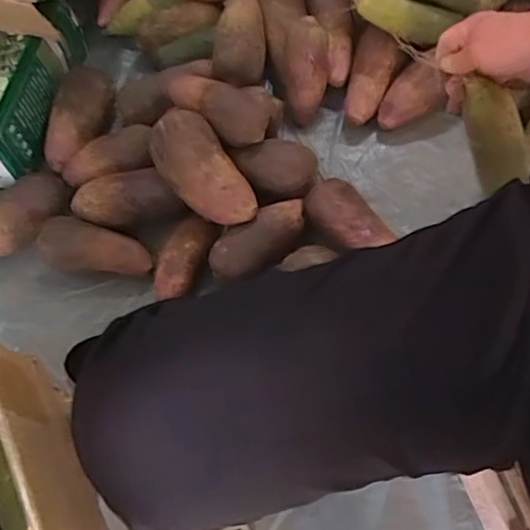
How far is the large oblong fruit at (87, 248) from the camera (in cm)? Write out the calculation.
Edges: (39, 232), (149, 272)
Actual size ≈ 15.1 cm
Size in the image = √((149 - 39)² + (272 - 232)²) = 117 px
Focal length ≈ 580 px
Depth = focal length × actual size / size in the image = 580 × 15.1 / 117 = 74.9 cm
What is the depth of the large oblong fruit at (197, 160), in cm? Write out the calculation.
Edges: (166, 112), (241, 223)
Actual size ≈ 16.6 cm
Size in the image = √((241 - 166)² + (223 - 112)²) = 134 px
Depth = focal length × actual size / size in the image = 580 × 16.6 / 134 = 71.9 cm
